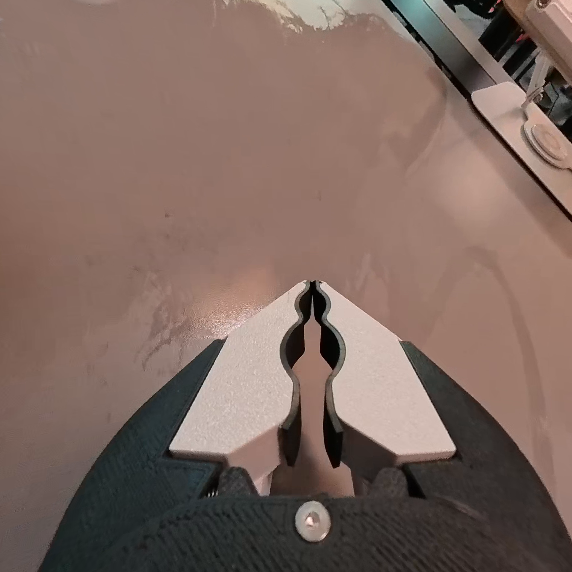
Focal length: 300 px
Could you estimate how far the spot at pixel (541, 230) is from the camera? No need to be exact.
0.32 meters
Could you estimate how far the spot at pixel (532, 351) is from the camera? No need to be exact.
0.23 meters
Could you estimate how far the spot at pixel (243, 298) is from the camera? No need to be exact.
0.18 meters
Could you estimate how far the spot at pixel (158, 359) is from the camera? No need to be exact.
0.15 meters
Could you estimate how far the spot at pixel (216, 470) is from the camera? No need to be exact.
0.06 meters
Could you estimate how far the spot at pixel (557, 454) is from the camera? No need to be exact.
0.20 meters
